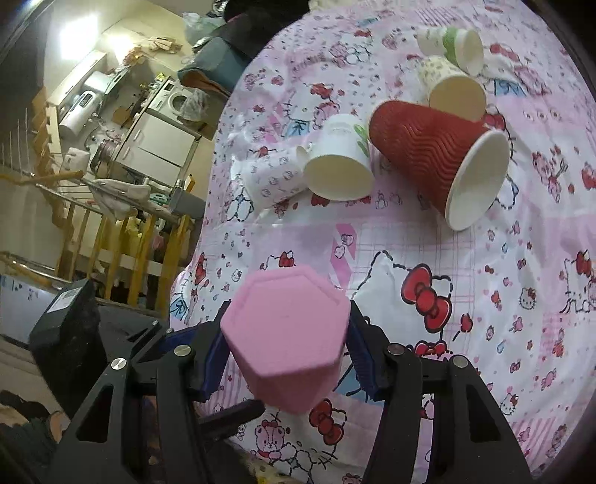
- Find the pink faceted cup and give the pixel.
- (287,335)
